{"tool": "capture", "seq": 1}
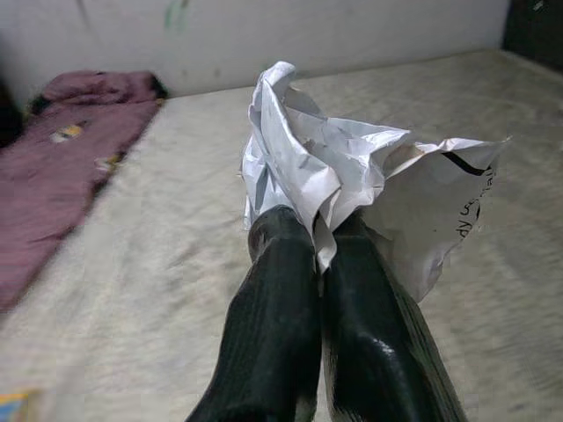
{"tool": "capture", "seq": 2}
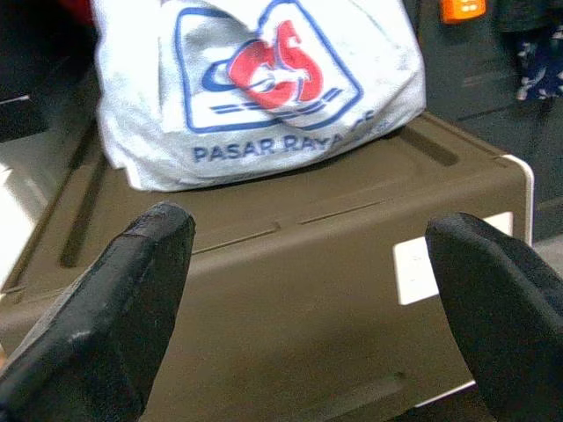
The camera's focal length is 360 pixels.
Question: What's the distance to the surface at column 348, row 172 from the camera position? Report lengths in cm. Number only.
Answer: 33.9

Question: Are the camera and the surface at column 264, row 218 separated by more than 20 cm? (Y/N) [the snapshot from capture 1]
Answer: N

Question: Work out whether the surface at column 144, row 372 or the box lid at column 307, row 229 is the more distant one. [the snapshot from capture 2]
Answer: box lid at column 307, row 229

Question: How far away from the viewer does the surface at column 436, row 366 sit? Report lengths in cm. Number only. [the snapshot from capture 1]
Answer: 6.2

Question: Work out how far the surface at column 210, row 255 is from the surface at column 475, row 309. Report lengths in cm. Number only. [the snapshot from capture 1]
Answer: 42.3

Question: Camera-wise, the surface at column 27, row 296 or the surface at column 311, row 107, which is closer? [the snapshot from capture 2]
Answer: surface at column 27, row 296

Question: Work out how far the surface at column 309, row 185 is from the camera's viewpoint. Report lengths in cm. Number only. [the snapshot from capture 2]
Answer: 33.0

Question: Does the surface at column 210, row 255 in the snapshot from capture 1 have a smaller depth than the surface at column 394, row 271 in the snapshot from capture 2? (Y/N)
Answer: N

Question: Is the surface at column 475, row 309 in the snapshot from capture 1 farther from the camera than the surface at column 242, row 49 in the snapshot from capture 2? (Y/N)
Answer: Y

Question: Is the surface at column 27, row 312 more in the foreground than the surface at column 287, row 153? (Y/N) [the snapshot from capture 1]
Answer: N

